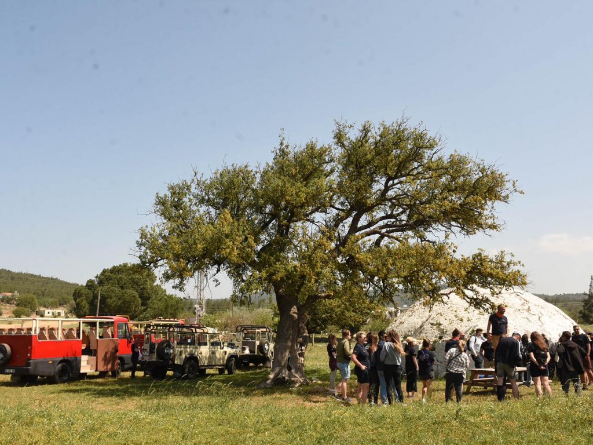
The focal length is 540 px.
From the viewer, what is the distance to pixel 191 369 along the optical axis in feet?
75.2

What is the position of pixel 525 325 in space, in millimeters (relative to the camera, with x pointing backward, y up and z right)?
(-22375, -4287, 9553)

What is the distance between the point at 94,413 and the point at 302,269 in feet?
24.6

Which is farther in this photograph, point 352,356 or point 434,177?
point 434,177

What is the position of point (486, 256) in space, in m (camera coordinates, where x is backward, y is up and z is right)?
(-17.62, -1.11, 6.25)

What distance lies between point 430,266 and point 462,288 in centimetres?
147

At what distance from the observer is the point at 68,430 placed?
9.44m

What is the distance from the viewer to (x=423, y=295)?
17.5m

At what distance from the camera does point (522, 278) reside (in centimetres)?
1730

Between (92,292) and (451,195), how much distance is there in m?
71.0

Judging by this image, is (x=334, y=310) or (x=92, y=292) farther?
(x=92, y=292)

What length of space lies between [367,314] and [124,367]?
1382cm

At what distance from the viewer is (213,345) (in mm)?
24469

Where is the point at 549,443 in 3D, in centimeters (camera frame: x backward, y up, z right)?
(-834, -344, 394)

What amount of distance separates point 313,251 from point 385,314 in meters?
3.56

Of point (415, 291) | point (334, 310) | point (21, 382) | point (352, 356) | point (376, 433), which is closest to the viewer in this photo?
point (376, 433)

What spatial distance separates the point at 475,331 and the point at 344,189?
654 cm

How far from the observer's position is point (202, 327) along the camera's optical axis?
976 inches

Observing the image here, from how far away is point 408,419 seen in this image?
9.98 m

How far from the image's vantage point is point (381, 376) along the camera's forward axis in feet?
43.2

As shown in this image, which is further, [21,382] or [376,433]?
[21,382]

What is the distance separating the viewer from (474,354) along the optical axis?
17.3 m

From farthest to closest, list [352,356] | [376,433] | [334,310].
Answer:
1. [334,310]
2. [352,356]
3. [376,433]
